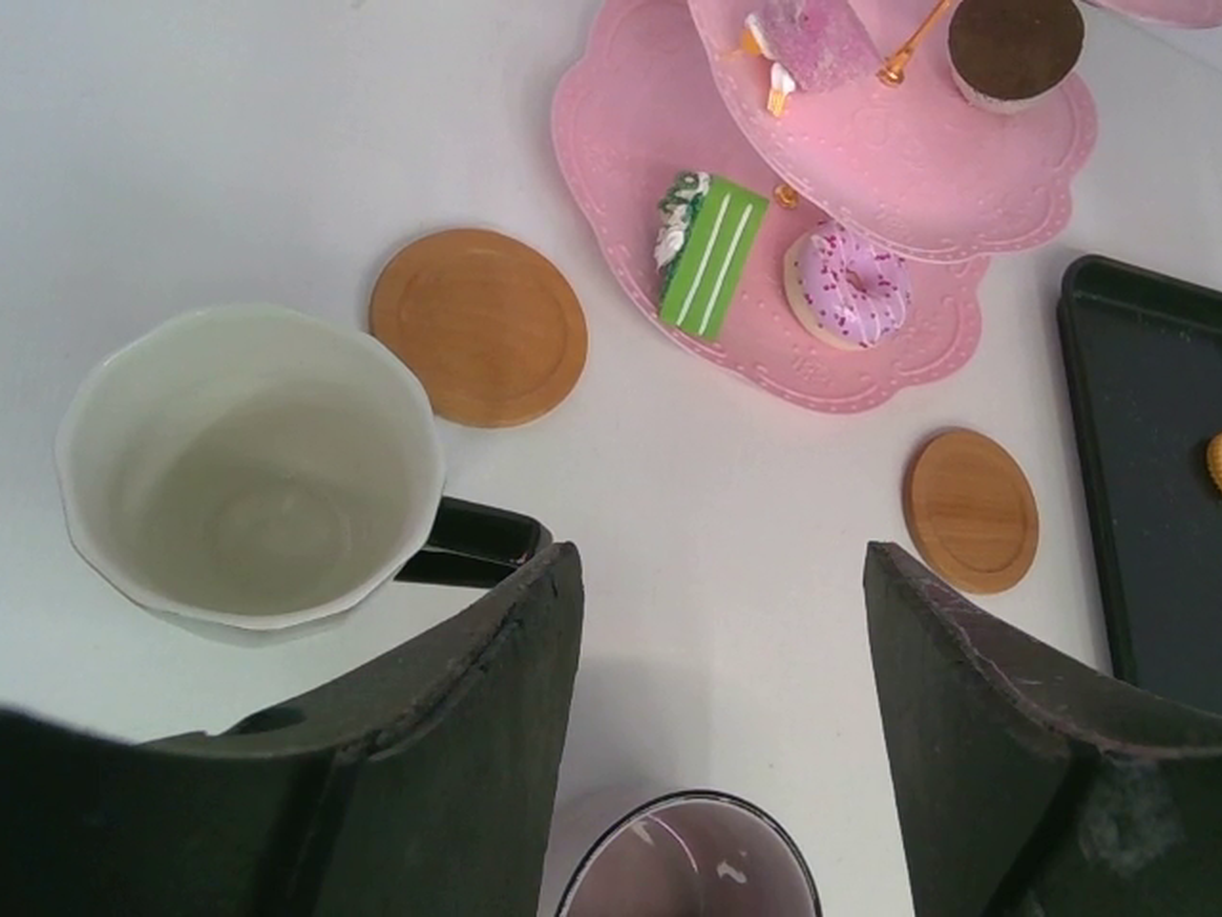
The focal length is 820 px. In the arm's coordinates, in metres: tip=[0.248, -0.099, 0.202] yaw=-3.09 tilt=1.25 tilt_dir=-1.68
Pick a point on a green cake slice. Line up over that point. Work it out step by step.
Green cake slice: at (707, 209)
Going straight down, the gripper lands at: (502, 661)
Offset right in the picture ≈ 0.064 m
Offset up in the picture ≈ 0.196 m
Picture right, in the arm's axes = (cos(yaw), sin(yaw)) = (cos(-3.09), sin(-3.09)) = (-0.999, -0.052)
Picture up, in the arm's axes = (-sin(yaw), cos(yaw)) = (0.052, -0.999)
Move = offset right * picture right + offset up * picture up = 0.064 * (-0.999, -0.052) + 0.196 * (0.052, -0.999) = (-0.054, -0.199) m
New position = tip + move = (0.248, -0.099) + (-0.054, -0.199) = (0.194, -0.298) m
Distance to move = sqrt((-0.054)^2 + (-0.199)^2) = 0.206 m
Lined up already (within 0.02 m)? 0.206 >= 0.02, so no
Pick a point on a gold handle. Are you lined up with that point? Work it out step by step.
Gold handle: at (892, 71)
Going straight down, the gripper lands at: (502, 661)
Offset right in the picture ≈ 0.122 m
Offset up in the picture ≈ 0.240 m
Picture right, in the arm's axes = (cos(yaw), sin(yaw)) = (cos(-3.09), sin(-3.09)) = (-0.999, -0.052)
Picture up, in the arm's axes = (-sin(yaw), cos(yaw)) = (0.052, -0.999)
Move = offset right * picture right + offset up * picture up = 0.122 * (-0.999, -0.052) + 0.240 * (0.052, -0.999) = (-0.109, -0.246) m
New position = tip + move = (0.248, -0.099) + (-0.109, -0.246) = (0.139, -0.345) m
Distance to move = sqrt((-0.109)^2 + (-0.246)^2) = 0.269 m
Lined up (within 0.02 m)? 0.269 >= 0.02, so no
